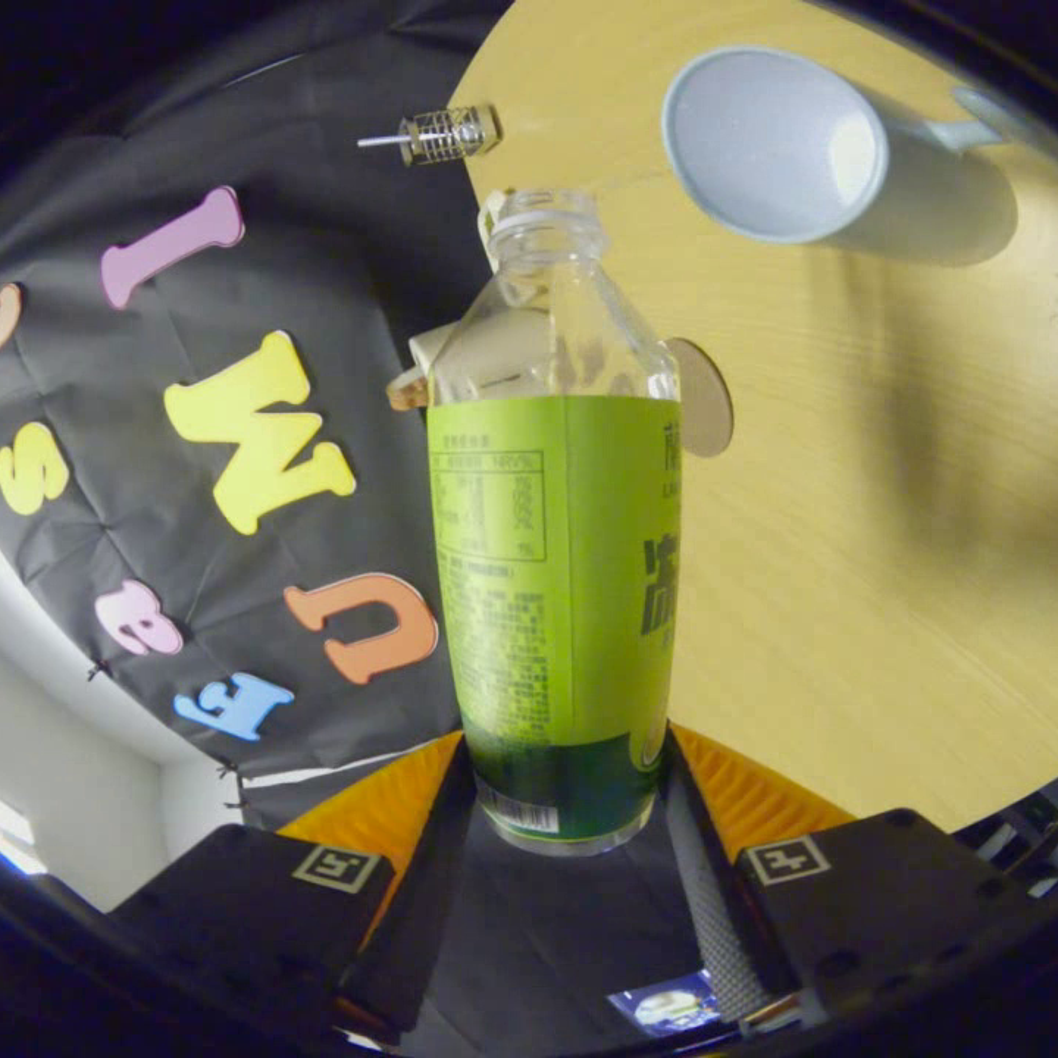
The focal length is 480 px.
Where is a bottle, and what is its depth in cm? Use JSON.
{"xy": [551, 376], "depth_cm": 8.4}
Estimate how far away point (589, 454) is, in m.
0.085
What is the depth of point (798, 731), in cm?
38.6
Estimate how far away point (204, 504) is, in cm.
71.3
